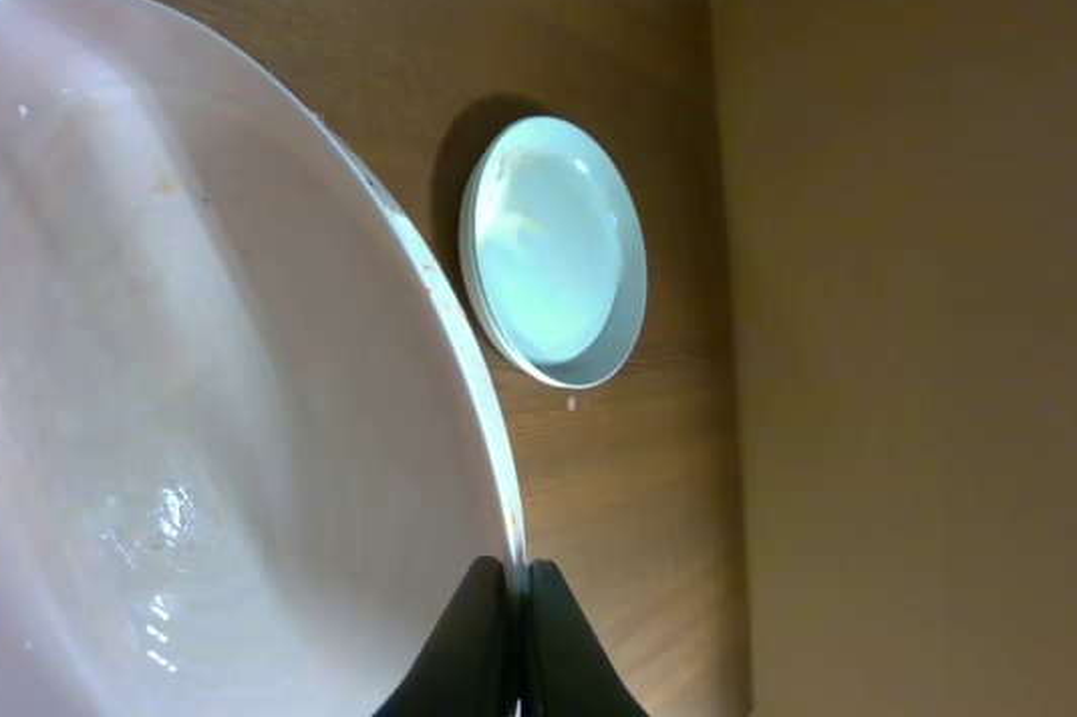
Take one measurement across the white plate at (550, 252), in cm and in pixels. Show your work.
Actual span ≈ 18.5 cm
Edges: (553, 119), (553, 383)
Span in pixels = 383 - 119 = 264 px
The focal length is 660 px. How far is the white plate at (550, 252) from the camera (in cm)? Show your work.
Depth = focal length * actual span / span in pixels = 660 * 18.5 / 264 = 46.2 cm
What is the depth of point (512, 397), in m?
0.443
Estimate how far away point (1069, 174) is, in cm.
51.8
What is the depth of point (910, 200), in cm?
59.2
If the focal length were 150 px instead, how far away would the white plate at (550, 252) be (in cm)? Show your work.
Depth = focal length * actual span / span in pixels = 150 * 18.5 / 264 = 10.5 cm
